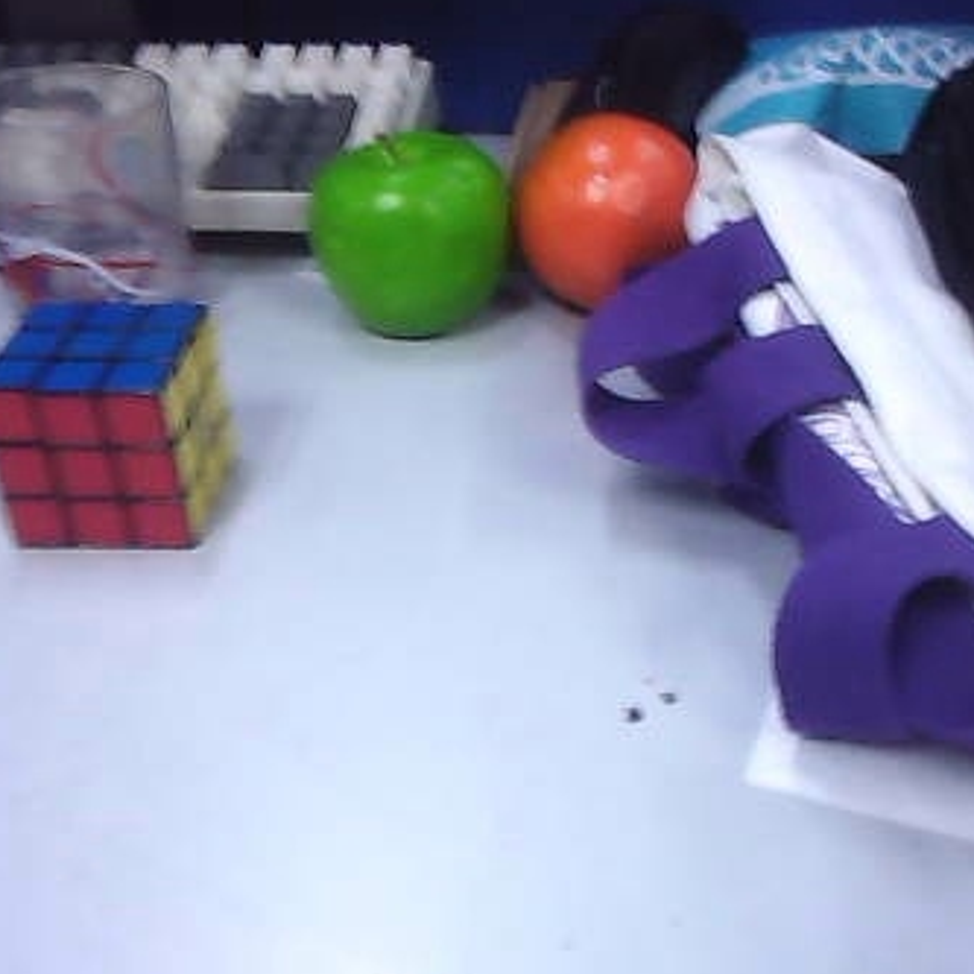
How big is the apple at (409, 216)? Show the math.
True span ≈ 7.8 cm
Opposite edges: (409, 133), (409, 337)
Span in the image = 337 - 133 = 204 px
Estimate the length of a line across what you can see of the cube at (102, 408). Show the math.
True span ≈ 7.7 cm
Opposite edges: (102, 302), (102, 545)
Span in the image = 545 - 302 = 243 px
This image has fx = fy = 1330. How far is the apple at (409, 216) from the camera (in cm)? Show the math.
Depth = focal length · true span / span in the image = 1330 · 7.8 / 204 = 50.9 cm
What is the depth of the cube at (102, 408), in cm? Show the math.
Depth = focal length · true span / span in the image = 1330 · 7.7 / 243 = 42.1 cm
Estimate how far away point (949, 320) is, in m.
0.404
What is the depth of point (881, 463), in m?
0.348
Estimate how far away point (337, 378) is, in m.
0.503
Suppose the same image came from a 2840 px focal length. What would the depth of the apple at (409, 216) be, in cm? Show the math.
Depth = focal length · true span / span in the image = 2840 · 7.8 / 204 = 108.6 cm
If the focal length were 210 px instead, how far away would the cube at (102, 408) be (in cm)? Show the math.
Depth = focal length · true span / span in the image = 210 · 7.7 / 243 = 6.7 cm
